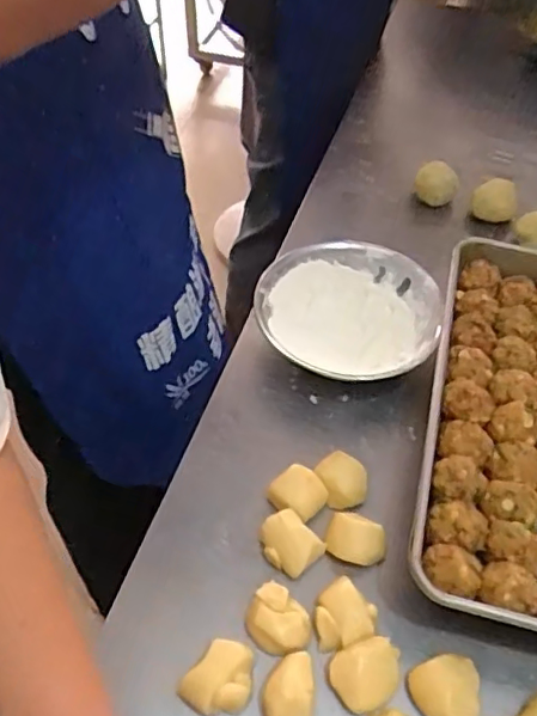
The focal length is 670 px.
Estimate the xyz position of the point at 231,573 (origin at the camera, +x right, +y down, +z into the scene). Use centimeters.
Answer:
(-2.9, 17.1, 52.2)

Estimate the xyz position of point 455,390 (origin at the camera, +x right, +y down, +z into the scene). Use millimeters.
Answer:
(166, 29, 594)

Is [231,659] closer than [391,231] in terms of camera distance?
Yes

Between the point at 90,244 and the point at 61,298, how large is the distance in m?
0.06

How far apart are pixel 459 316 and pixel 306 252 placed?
18.0 centimetres

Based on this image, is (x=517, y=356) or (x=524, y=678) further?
(x=517, y=356)

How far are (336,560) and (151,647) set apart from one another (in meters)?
0.16

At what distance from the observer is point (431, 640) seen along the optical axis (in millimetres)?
520

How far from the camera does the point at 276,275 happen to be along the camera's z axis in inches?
27.89

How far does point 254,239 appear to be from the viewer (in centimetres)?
136.4

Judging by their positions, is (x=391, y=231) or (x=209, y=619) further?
(x=391, y=231)

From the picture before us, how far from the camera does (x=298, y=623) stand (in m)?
0.50

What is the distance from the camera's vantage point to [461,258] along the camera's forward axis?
27.48 inches

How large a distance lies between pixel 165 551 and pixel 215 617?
70mm

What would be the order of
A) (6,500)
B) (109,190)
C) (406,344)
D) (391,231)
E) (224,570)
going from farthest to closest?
(391,231)
(406,344)
(109,190)
(224,570)
(6,500)

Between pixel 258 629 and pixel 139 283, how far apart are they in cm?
34.8

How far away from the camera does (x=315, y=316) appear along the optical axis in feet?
2.32

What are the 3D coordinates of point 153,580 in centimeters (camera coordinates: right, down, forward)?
(-9.2, 17.7, 52.5)

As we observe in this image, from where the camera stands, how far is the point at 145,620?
51.5 cm

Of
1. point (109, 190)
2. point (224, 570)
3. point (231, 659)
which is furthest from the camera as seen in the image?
point (109, 190)

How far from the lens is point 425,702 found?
474 millimetres

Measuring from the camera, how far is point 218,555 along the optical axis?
0.54 meters

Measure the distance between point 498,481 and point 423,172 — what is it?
46.2cm
